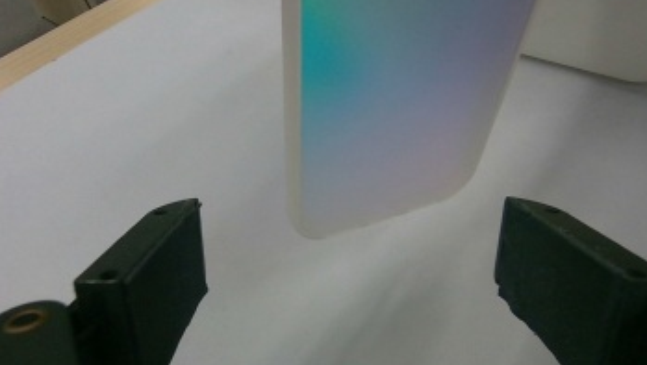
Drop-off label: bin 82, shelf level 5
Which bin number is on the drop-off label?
The label says bin 82.
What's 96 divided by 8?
96 divided by 8 is 12.
quick q: the surface at (560, 115) farther from cam than the surface at (84, 47)? Answer yes or no.
no
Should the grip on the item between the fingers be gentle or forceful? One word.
Gentle
From the camera, how far is the surface at (323, 258)? Round it.
20 centimetres
what is distance of the desk seen at (65, 156) to the camera
Round it.
26 centimetres
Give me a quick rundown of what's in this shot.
Two dark gripper fingers are open over a white surface, with a flat, round-cornered item with a blue-to-purple gradient face between them.
